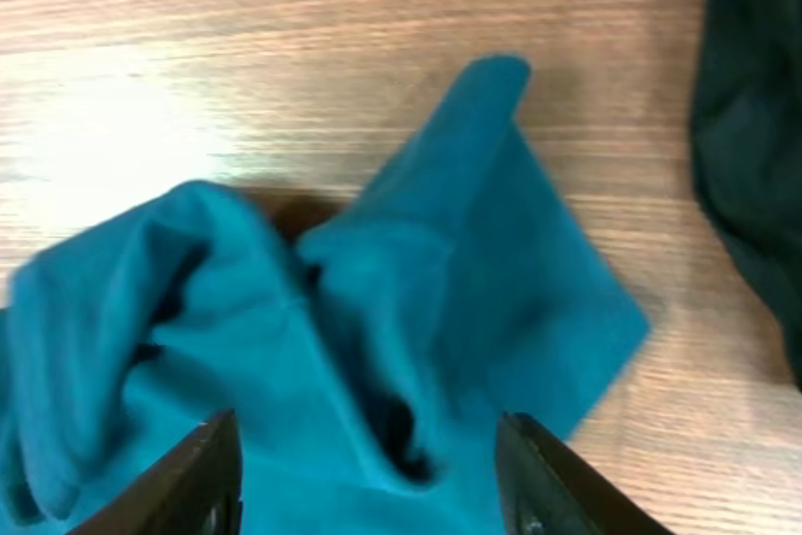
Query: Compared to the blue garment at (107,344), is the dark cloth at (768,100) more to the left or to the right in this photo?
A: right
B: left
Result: A: right
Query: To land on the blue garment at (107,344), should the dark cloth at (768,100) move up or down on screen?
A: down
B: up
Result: A: down
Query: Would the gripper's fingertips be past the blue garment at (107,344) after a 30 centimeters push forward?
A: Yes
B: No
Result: A: Yes
